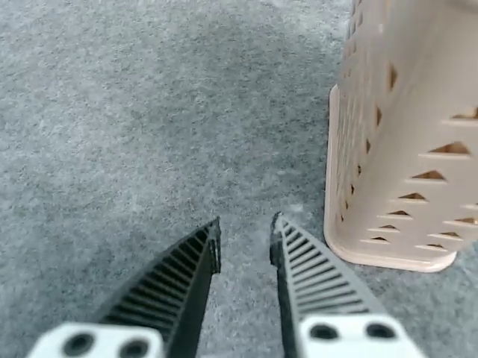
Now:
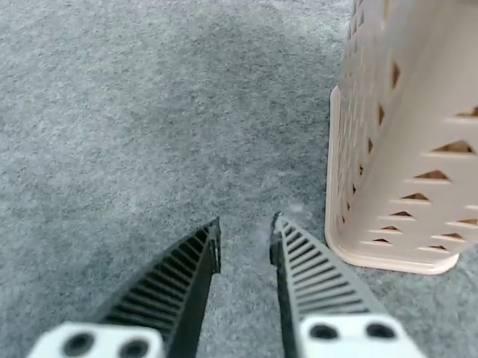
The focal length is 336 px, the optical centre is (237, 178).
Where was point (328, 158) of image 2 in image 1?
[328, 157]
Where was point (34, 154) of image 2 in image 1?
[35, 152]
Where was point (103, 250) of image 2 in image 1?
[104, 248]
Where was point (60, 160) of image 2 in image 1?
[61, 159]
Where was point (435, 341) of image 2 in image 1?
[432, 338]
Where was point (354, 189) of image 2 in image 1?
[352, 189]
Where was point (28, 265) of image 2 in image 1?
[30, 262]
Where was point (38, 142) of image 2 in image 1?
[39, 140]
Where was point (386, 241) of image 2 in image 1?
[384, 239]
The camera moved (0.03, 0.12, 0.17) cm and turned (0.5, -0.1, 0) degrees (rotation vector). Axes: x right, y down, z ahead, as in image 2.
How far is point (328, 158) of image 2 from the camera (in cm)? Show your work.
Match in image 1: (328, 157)
Lens distortion: small
With the camera's turn undone = (328, 157) rotated by (-0.5, 0.1, 0) degrees = (329, 160)
Shift in y = 160 − 158 = 2 px, too small to triangulate
Estimated depth ≈ 22.4 cm
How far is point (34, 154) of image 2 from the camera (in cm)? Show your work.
Match in image 1: (35, 152)
Lens distortion: small
With the camera's turn undone = (35, 152) rotated by (-0.5, 0.1, 0) degrees = (36, 155)
Shift in x = 36 − 34 = 2 px, too small to triangulate
Estimated depth ≈ 25.0 cm
